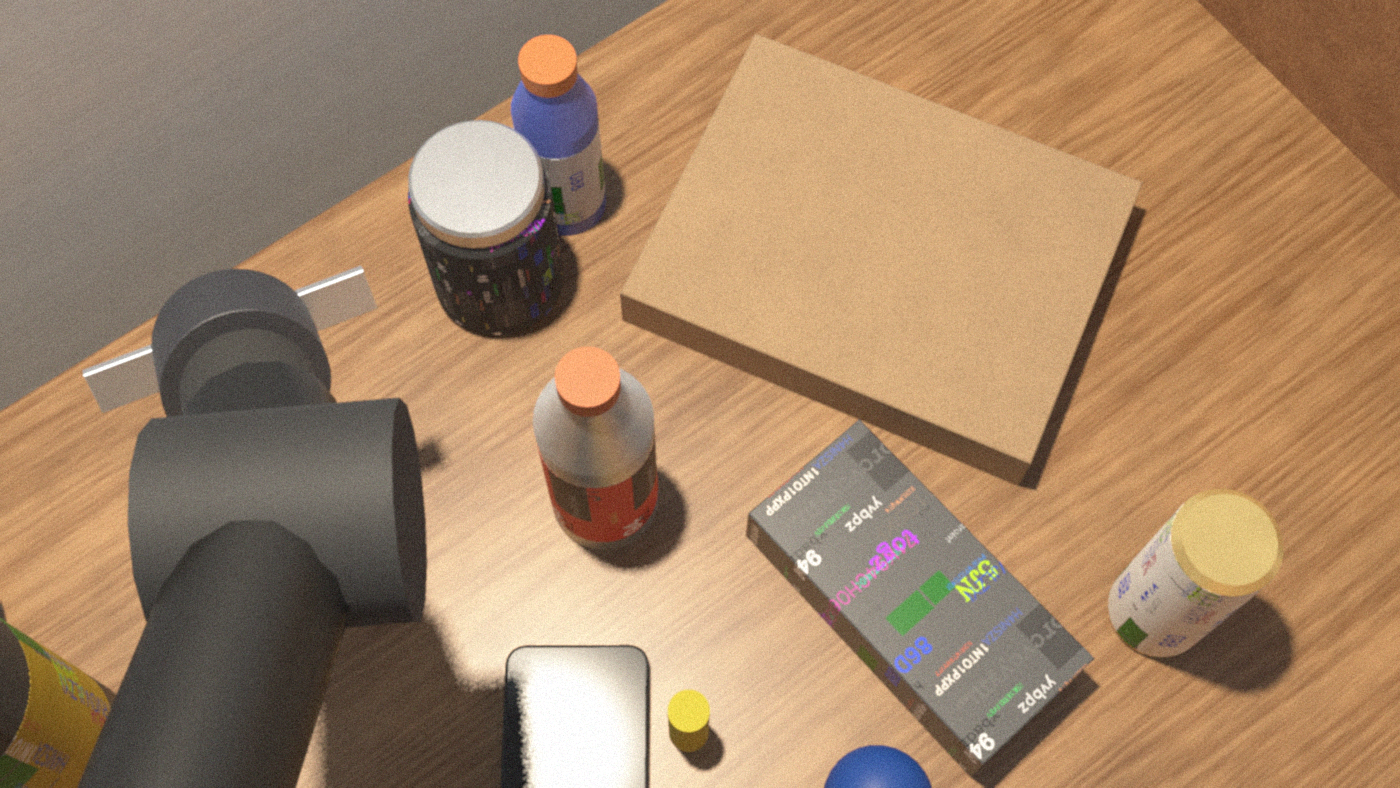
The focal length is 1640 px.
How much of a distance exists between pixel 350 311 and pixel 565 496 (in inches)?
6.01

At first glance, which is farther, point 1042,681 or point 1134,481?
point 1134,481

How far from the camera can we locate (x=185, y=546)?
570 mm

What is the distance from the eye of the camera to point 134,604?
2.931 feet

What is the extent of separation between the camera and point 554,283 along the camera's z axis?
3.076ft

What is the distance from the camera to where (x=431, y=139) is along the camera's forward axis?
0.86m

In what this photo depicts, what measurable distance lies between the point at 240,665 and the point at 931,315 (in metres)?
0.50

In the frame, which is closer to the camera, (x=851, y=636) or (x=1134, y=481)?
(x=851, y=636)

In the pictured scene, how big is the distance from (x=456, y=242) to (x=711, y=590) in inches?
9.21

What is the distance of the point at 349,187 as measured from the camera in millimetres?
1175

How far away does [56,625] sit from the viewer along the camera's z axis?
88.9 cm

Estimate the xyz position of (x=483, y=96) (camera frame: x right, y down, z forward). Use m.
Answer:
(-0.158, -0.216, 1.192)

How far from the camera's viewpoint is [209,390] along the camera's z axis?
0.64 metres

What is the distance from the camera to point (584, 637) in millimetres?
888

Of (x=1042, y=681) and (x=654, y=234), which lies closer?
(x=1042, y=681)

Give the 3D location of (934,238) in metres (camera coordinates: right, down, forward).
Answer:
(0.134, -0.089, 0.939)

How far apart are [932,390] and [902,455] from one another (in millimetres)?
47
